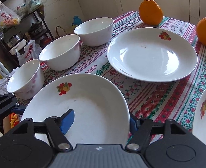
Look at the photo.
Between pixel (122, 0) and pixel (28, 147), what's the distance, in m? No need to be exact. approx 1.36 metres
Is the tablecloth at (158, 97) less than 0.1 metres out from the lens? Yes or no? no
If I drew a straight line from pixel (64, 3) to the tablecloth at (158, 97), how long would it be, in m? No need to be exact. Around 1.84 metres, point to point.
